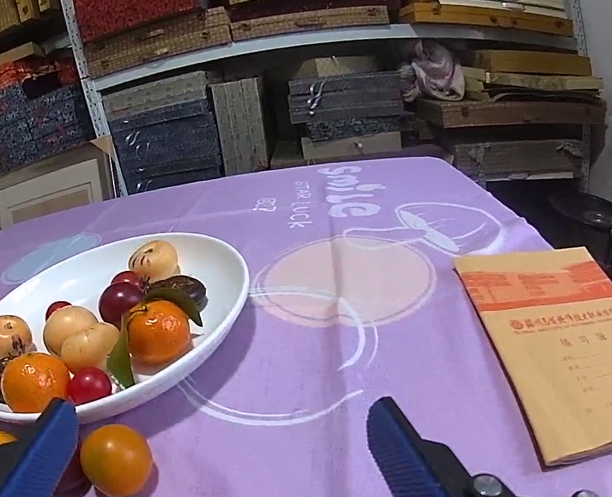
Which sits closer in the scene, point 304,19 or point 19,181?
point 304,19

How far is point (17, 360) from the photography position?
0.641ft

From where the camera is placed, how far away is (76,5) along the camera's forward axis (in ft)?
3.35

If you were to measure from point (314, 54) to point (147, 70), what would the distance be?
1.943ft

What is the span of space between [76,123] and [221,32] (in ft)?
2.22

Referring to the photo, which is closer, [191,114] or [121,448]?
[121,448]

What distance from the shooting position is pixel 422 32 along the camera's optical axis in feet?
3.93

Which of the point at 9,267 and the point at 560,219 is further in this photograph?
the point at 560,219

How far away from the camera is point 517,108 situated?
1.18m

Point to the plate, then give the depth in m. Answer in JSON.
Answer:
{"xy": [228, 265], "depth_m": 0.331}

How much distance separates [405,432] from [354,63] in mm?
1465

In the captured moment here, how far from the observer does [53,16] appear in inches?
48.41

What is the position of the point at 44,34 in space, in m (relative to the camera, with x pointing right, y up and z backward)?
(-1.119, 1.049, -1.368)

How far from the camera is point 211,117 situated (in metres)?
1.34

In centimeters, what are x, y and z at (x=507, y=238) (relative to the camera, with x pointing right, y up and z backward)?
(21.5, 1.6, -38.6)

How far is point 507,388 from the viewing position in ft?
0.71

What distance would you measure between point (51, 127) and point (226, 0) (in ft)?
2.81

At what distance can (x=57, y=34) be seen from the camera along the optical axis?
1446 mm
